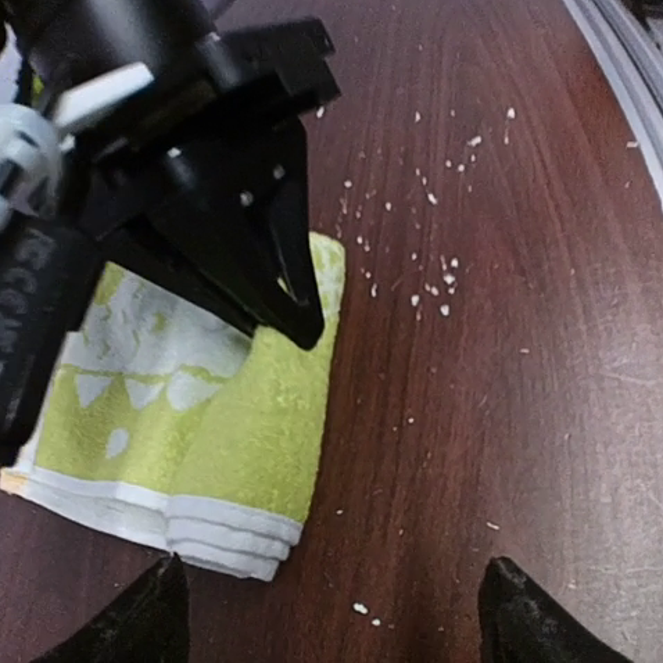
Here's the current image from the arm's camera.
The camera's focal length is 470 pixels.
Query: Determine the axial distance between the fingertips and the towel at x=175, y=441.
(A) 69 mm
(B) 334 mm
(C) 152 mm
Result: A
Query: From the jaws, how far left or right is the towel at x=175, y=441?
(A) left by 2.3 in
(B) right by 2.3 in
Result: A
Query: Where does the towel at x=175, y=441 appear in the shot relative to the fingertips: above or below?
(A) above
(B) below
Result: A
